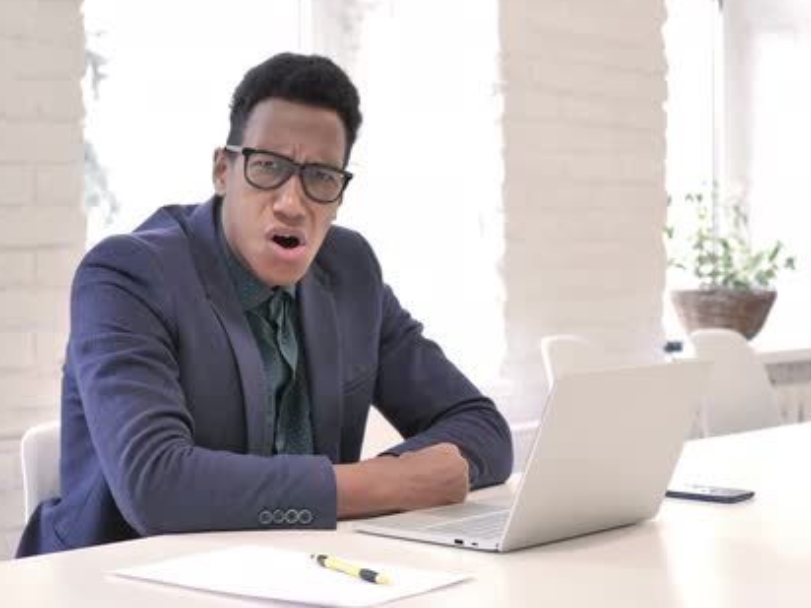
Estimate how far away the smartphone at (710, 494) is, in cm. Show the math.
Opposite edges: (666, 490), (752, 498)
Physical span parallel to the image plane ~ 11.7 cm
Apparent span = sqrt((752 - 666)**2 + (498 - 490)**2) = 86 px
Focal length ~ 1480 px
Depth = focal length * physical span / apparent span = 1480 * 11.7 / 86 = 201.3 cm
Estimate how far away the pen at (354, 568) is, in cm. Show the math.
Opposite edges: (312, 558), (389, 581)
Physical span parallel to the image plane ~ 7.9 cm
Apparent span = sqrt((389 - 312)**2 + (581 - 558)**2) = 80 px
Depth = focal length * physical span / apparent span = 1480 * 7.9 / 80 = 146.2 cm
